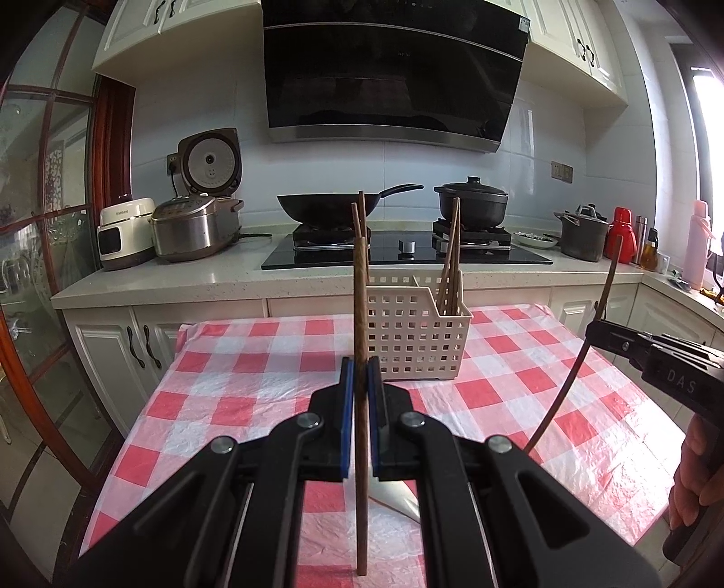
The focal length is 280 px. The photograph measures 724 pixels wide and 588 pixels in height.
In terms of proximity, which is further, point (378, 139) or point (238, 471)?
point (378, 139)

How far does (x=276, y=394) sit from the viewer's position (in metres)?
0.362

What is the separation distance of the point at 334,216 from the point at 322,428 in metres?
0.700

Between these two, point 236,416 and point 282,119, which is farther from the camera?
point 282,119

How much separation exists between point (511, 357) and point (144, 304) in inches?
31.40

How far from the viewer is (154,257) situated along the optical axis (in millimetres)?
786

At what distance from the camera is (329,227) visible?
759 millimetres

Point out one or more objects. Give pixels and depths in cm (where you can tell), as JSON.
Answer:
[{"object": "brown wooden chopstick", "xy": [360, 289]}, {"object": "red flask", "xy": [622, 228]}, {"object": "wok", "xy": [326, 210], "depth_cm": 70.5}, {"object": "white spoon", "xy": [393, 497], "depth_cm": 21.2}, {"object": "black pot", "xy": [470, 203], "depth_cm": 74.7}, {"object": "white perforated basket", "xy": [418, 337], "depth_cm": 35.9}]

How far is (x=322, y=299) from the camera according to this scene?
573mm

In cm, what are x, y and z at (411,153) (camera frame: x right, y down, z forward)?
(20.3, -58.4, 101.1)

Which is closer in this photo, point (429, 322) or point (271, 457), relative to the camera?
point (271, 457)

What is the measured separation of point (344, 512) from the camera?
0.668 feet

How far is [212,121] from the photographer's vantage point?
2.804 ft

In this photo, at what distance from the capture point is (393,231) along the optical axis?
3.306 feet

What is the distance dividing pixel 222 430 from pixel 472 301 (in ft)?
1.845

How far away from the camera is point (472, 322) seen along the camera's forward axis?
559 mm

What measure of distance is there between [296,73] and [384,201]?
24.11 inches

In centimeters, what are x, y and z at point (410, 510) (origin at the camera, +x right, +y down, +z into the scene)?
(4.5, 19.5, 19.8)
